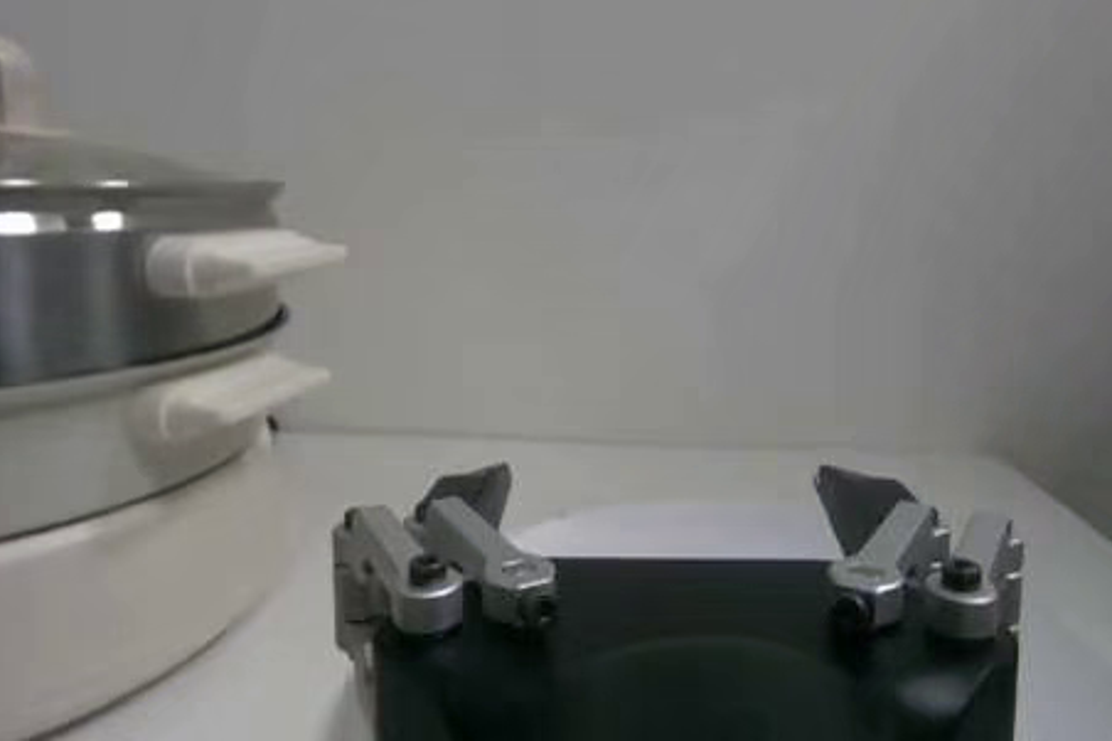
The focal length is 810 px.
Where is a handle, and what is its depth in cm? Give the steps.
Location: (212, 400)
Edges: (133, 426), (310, 367)
Apparent size = √((310 - 133)² + (426 - 367)²) = 187 px
True size ≈ 8.2 cm
Distance = focal length · true size / apparent size = 810 · 8.2 / 187 = 35.5 cm
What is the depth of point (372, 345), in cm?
67.7
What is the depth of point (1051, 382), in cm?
68.3
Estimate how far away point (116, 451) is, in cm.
31.8
